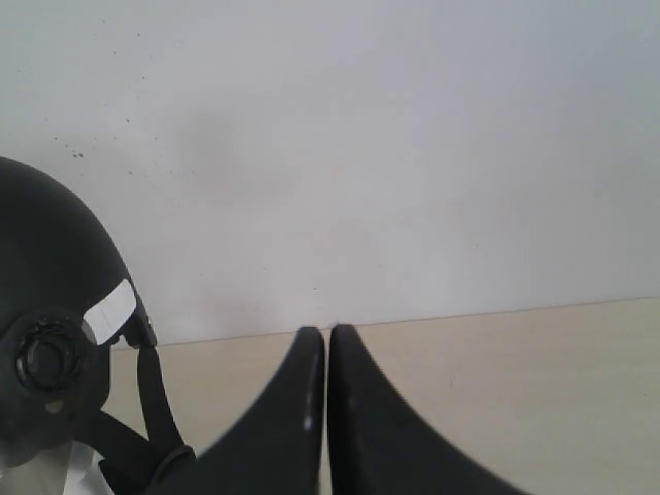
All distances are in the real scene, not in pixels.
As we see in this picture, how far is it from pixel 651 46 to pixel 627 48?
0.070 feet

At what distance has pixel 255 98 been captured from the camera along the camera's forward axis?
599 millimetres

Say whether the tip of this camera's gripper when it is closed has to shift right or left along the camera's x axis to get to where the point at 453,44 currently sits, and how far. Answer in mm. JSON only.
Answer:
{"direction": "right", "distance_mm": 131}

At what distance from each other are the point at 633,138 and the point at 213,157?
1.576 feet

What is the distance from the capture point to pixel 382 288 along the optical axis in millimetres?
692

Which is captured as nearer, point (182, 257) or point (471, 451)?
point (471, 451)

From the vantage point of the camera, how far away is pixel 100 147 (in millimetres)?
666

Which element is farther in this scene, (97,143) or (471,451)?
(97,143)

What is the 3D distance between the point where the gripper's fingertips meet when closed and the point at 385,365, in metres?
0.55

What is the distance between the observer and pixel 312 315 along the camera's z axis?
0.73 meters

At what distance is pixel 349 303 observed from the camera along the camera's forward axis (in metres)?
0.71

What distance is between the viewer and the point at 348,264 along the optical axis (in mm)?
685

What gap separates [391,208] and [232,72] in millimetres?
249

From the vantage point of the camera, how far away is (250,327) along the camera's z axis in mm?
764

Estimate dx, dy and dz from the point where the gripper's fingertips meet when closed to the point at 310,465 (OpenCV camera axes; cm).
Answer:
(-0.2, -0.1, -5.4)

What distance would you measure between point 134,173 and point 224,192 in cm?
12.3

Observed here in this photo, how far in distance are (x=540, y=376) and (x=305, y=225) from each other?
32.9 cm

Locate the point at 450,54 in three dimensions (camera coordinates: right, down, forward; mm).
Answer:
(128, -182, 540)

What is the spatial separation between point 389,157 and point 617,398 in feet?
1.14

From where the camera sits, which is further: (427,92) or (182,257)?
(182,257)

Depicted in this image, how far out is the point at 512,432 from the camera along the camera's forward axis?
50.4 cm

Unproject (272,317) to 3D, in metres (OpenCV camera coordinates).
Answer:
(-0.083, 0.134, 0.748)

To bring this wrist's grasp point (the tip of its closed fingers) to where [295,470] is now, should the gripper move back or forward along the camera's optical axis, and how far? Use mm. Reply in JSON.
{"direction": "back", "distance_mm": 57}

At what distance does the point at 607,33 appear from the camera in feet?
1.66

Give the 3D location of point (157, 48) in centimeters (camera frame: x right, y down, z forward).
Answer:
(-19.9, -20.5, 59.3)
